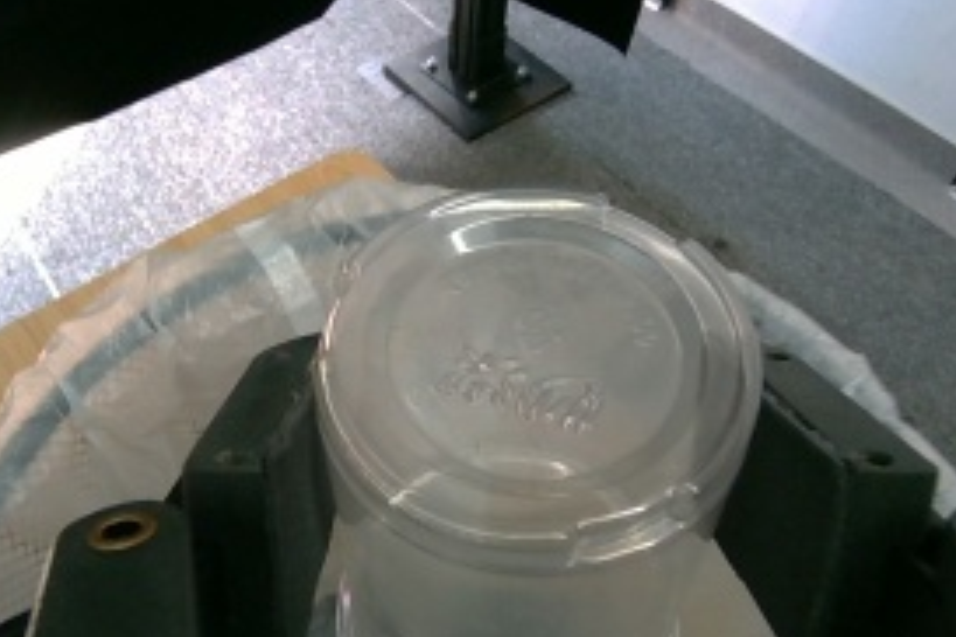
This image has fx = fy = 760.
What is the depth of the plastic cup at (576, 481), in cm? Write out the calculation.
Real size ≈ 4.3 cm
Edges: (334, 481), (730, 481)
Apparent size = 730 - 334 = 396 px
Depth = focal length * real size / apparent size = 760 * 4.3 / 396 = 8.3 cm
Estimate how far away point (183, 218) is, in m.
1.445
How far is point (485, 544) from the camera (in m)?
0.077
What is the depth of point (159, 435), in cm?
20.7
